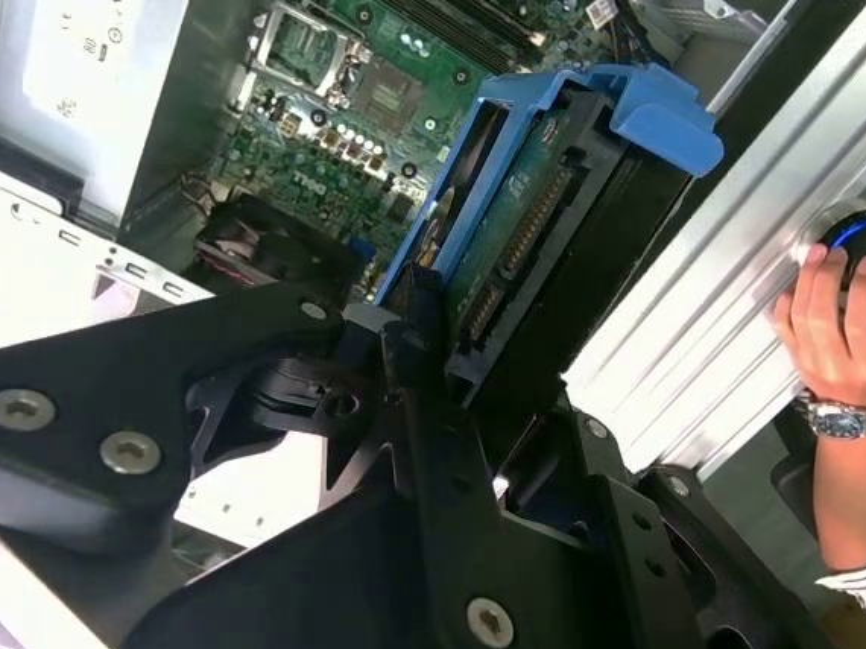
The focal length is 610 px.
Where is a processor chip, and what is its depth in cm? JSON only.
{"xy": [391, 94], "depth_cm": 42.2}
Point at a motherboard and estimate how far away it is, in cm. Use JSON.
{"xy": [363, 84], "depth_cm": 41.8}
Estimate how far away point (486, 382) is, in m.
0.123
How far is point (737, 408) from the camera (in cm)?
57.5
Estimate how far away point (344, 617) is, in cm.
6.5
